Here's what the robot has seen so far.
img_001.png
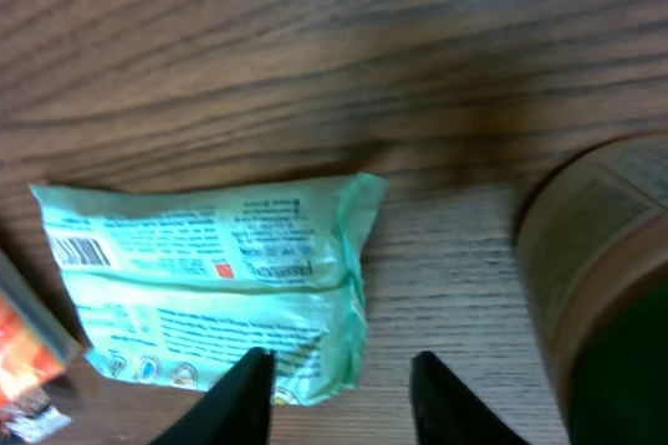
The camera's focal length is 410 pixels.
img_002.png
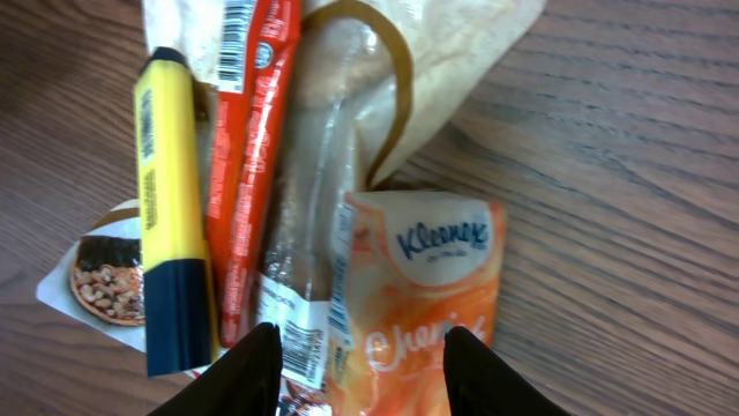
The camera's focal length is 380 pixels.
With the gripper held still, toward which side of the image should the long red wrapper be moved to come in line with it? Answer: right
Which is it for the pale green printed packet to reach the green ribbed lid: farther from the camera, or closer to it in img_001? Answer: closer
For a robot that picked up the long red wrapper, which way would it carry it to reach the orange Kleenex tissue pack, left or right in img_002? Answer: right
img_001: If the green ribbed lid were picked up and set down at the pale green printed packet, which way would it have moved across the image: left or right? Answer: left
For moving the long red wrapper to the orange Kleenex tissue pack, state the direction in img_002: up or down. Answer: down
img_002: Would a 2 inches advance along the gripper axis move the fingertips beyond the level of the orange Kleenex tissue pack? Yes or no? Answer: yes
